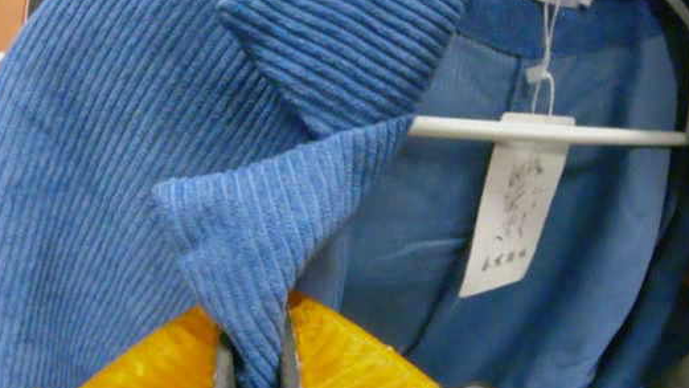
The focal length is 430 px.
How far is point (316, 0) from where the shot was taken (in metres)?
0.092

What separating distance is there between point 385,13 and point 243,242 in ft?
0.235

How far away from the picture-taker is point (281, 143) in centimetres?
11.5

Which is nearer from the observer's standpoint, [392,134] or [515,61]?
[392,134]

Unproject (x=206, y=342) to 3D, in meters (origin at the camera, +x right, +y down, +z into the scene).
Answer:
(-0.034, 0.048, 0.105)

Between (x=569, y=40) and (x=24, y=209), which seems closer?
(x=24, y=209)

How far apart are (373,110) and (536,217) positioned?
106mm

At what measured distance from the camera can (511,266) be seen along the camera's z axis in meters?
0.174

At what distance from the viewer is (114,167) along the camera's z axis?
111 millimetres

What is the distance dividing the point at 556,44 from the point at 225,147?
13.3cm

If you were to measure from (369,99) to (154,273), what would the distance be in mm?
90

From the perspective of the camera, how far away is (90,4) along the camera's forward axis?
3.57 inches

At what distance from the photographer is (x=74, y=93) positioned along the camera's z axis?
9.8cm

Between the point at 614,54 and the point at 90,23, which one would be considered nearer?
the point at 90,23

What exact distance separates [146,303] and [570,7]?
198 mm

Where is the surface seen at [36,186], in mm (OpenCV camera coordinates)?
(-91, 2, 102)

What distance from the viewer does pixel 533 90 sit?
149 millimetres

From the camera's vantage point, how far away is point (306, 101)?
0.099 metres

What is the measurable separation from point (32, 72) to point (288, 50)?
0.250 ft

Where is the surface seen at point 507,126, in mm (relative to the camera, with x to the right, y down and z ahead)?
(58, -24, 140)

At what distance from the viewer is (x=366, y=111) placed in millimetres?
100
